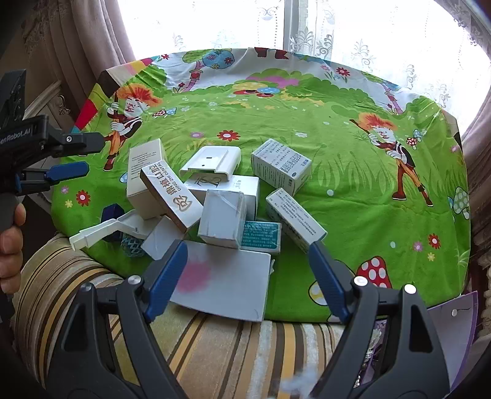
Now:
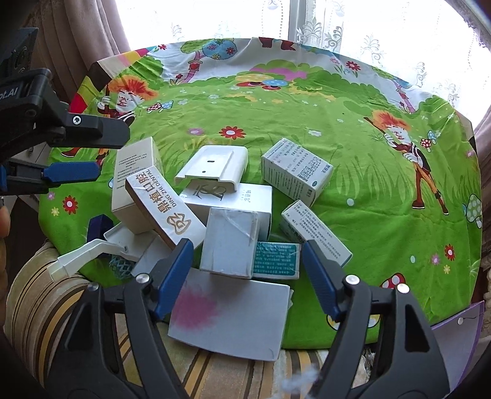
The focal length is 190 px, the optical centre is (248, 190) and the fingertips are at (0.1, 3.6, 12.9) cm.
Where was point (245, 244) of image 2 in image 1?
[233, 215]
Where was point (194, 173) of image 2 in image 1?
[195, 167]
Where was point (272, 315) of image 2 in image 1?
[256, 279]
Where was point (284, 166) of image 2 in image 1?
[269, 161]
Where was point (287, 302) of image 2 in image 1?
[268, 268]
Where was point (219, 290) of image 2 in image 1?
[213, 258]
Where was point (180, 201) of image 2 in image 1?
[184, 187]
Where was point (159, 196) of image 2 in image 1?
[167, 182]
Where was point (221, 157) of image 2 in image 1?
[217, 155]
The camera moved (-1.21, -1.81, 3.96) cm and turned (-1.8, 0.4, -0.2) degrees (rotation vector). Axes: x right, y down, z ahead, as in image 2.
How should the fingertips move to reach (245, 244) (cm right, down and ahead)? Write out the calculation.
Same point in image 1: (233, 215)
Lens distortion: small
Without the rotation = (233, 215) rotated by (1.8, -0.4, 0.2) degrees = (232, 209)
Disparity in y = 209 - 244 = -35 px
Pixels from centre = 209 - 190 = 19 px
Depth = (focal length * move down - pixels from centre * move ahead) / disparity = (190 * (-1.81) - 19 * 3.96) / (-35) = (-343.9 - 75.24) / (-35) = -419.14 / (-35) = 12.0 cm
Right of the camera = (x - centre x) * depth / focal length = (245 - 248) * 12.0 / 190 = -0.2 cm
Down from the camera = (y - centre y) * depth / focal length = (244 - 190) * 12.0 / 190 = 3.4 cm
From the fingertips = (right, down, depth) - fingertips = (-0.2, 3.4, 12.0) - (0.1, 3.6, 12.9) = (-0.3, -0.2, -0.9) cm
Would the fingertips close on that exact spot? yes
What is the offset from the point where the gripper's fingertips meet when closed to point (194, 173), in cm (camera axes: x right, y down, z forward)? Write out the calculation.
Same point in image 1: (195, 167)
Lens distortion: too large to triangulate
Depth by eye: about 17.2 cm
Right of the camera: about -5.1 cm
Down from the camera: about -1.6 cm
From the fingertips = (right, down, depth) - fingertips = (-5.1, -1.6, 17.2) - (0.1, 3.6, 12.9) = (-5.2, -5.2, 4.3) cm
Would the fingertips close on that exact spot? no
